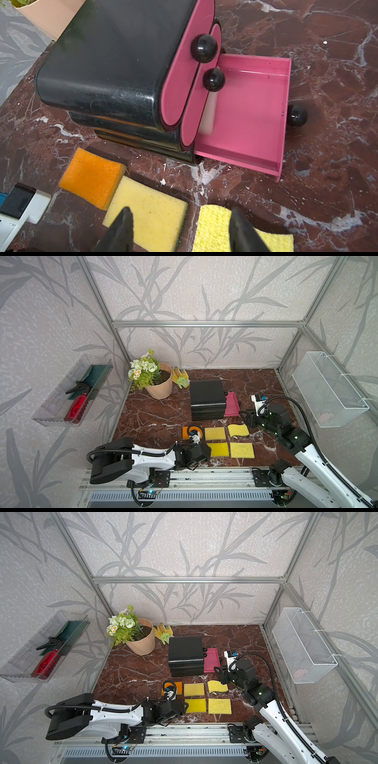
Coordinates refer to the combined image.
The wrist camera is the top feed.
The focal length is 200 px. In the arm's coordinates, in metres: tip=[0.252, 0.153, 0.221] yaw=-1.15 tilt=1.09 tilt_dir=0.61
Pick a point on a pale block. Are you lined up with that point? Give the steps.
Pale block: pixel (208, 115)
Going straight down, the gripper lands at: (236, 236)
Offset right in the picture: about -0.016 m
Offset up in the picture: about 0.147 m
Picture right, in the arm's axes = (cos(yaw), sin(yaw)) = (cos(-1.15), sin(-1.15)) = (0.408, -0.913)
Picture up, in the arm's axes = (-sin(yaw), cos(yaw)) = (0.913, 0.408)
Move = offset right * picture right + offset up * picture up = -0.016 * (0.408, -0.913) + 0.147 * (0.913, 0.408) = (0.128, 0.075) m
New position = tip + move = (0.252, 0.153) + (0.128, 0.075) = (0.380, 0.228) m
Length of the move = sqrt(0.128^2 + 0.075^2) = 0.148 m
Lined up (within 0.02 m)? 0.148 >= 0.02, so no
